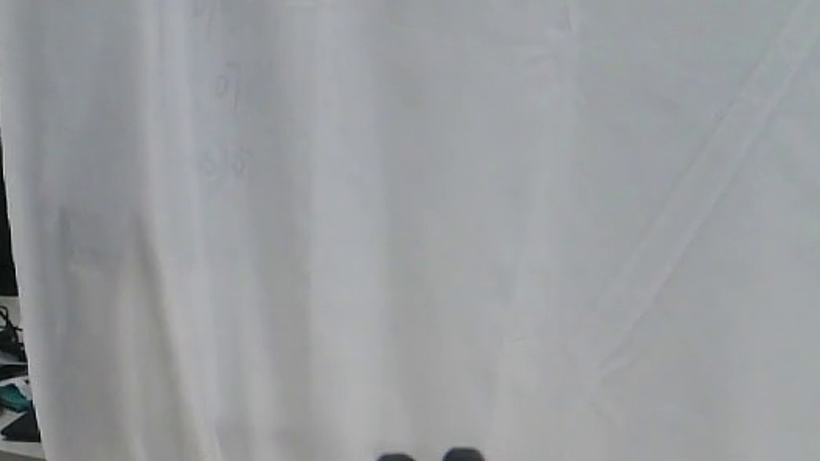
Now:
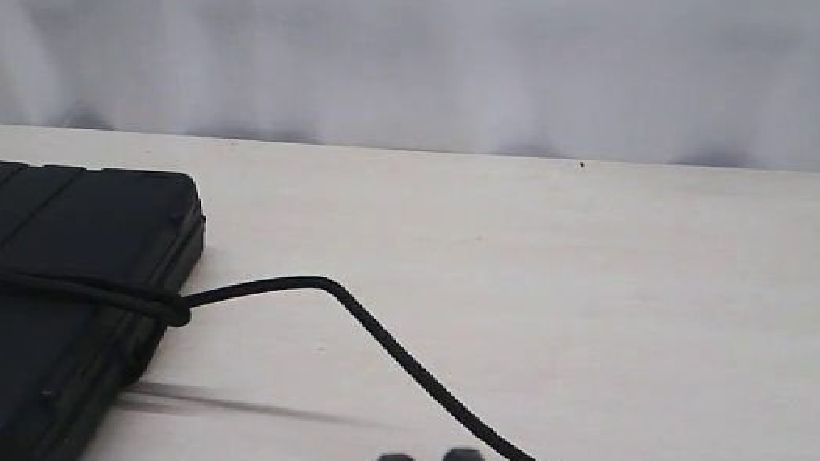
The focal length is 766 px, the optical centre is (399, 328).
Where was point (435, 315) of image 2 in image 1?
out of view
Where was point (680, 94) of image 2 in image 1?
out of view
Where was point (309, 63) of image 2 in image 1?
out of view
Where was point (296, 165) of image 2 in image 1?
out of view
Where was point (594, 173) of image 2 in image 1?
out of view
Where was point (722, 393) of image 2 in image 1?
out of view
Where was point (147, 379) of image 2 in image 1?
out of view
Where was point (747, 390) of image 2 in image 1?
out of view
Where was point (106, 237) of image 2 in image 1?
out of view
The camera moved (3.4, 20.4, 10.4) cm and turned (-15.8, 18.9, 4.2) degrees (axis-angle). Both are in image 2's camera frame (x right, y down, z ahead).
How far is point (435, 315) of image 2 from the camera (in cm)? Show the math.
Same point in image 1: out of view, so can't triangulate
Estimated depth ≈ 48.6 cm
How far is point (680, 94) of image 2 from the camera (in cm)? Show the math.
Same point in image 1: out of view, so can't triangulate
Estimated depth ≈ 67.9 cm
